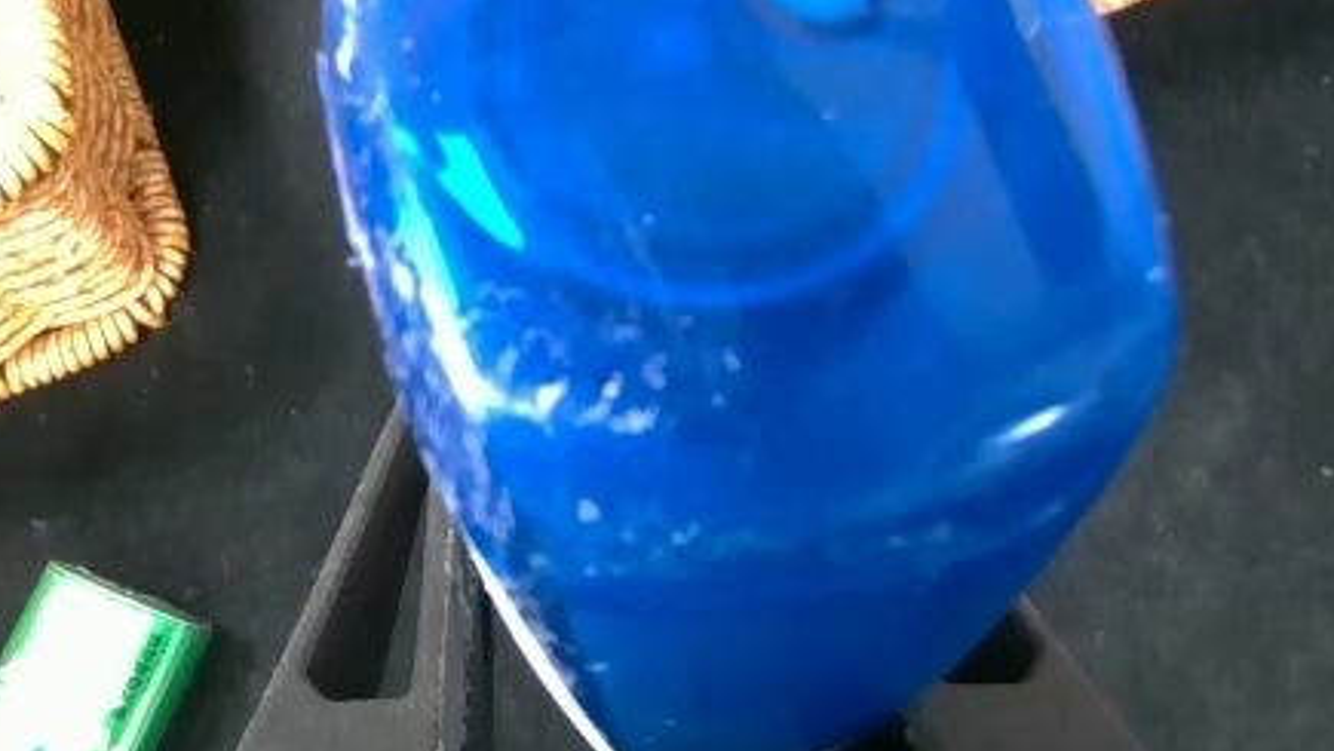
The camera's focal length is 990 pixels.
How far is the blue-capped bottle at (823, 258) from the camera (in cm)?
5.5
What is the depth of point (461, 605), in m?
0.088
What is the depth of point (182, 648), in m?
0.173
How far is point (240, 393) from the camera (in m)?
0.200
